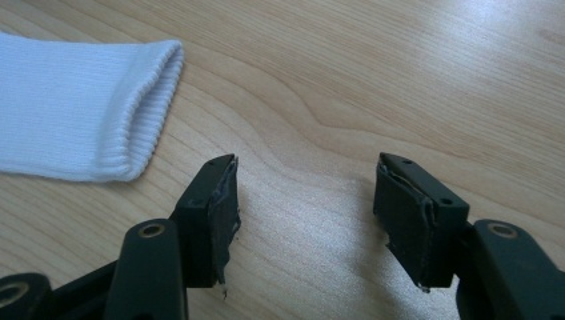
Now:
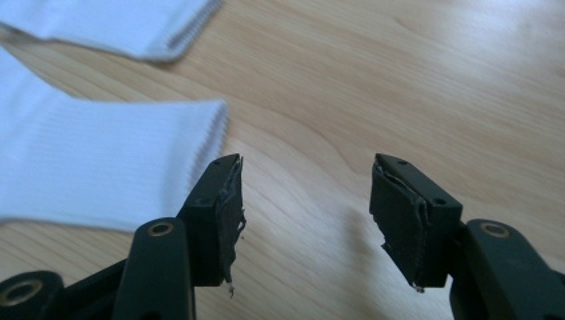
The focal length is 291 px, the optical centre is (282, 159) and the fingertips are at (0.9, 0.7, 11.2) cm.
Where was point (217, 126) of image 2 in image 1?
[170, 69]
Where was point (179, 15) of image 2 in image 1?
out of view
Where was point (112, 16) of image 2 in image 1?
out of view
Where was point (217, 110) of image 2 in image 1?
[171, 51]
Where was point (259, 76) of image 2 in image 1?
[222, 23]
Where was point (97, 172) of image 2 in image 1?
[25, 115]
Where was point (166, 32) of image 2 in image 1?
out of view
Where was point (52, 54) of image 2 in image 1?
out of view
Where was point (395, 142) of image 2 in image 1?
[367, 94]
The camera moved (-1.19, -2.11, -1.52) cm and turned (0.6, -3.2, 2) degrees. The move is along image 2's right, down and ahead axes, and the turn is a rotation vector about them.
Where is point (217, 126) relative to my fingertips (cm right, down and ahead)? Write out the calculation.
Match in image 1: (170, 69)
Lens distortion: small
Corrected for the turn = (170, 69) rotated by (-0.6, 3.2, -2) degrees = (186, 78)
Parallax in y = 78 - 126 = -48 px
Pixels from centre = 78 - 159 = -81 px
Depth = (focal length * move down - pixels from centre * move ahead) / parallax = (291 * (-2.11) - (-81) * (-1.52)) / (-48) = (-614.01 - 123.12) / (-48) = -737.13 / (-48) = 15.4 cm
Right of the camera = (x - centre x) * depth / focal length = (217 - 282) * 15.4 / 291 = -3.4 cm
Down from the camera = (y - centre y) * depth / focal length = (126 - 159) * 15.4 / 291 = -1.7 cm
Offset = (right, down, depth) - fingertips = (-3.4, -1.7, 15.4) - (0.9, 0.7, 11.2) = (-4.3, -2.4, 4.2) cm
Between the fingers? no
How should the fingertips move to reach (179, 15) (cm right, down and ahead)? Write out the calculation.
Match in image 1: out of view, so can't triangulate
Estimated depth: about 18.7 cm
Right of the camera: about -6.7 cm
Down from the camera: about -9.4 cm
Offset = (right, down, depth) - fingertips = (-6.7, -9.4, 18.7) - (0.9, 0.7, 11.2) = (-7.6, -10.1, 7.5) cm
Between the fingers? no
